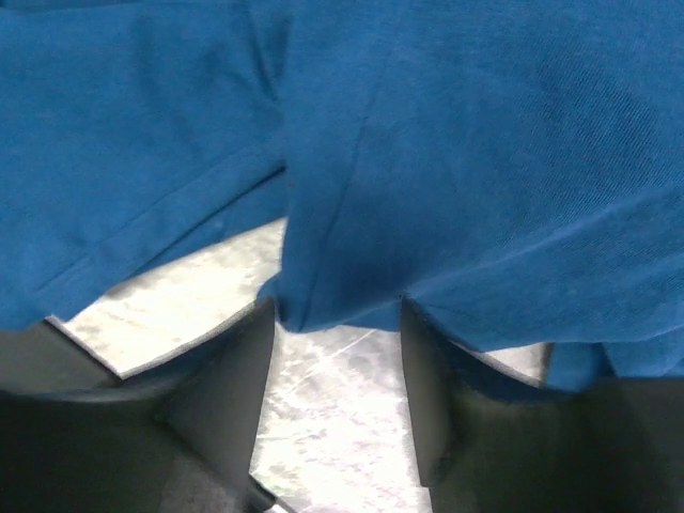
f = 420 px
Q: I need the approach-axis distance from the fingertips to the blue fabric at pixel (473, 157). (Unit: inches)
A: 0.4 inches
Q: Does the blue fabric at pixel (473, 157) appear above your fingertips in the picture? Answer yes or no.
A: yes
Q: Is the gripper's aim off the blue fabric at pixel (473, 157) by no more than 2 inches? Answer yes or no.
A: no
